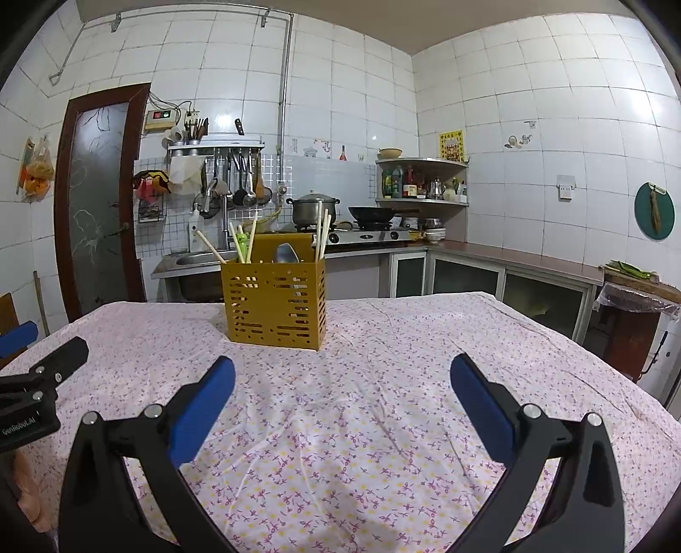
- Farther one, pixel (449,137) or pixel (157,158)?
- pixel (449,137)
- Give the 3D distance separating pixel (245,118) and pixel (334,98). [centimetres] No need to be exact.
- 72 cm
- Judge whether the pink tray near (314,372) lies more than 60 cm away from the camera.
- I can't spot any pink tray.
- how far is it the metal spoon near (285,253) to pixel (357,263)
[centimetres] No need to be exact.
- 102 cm
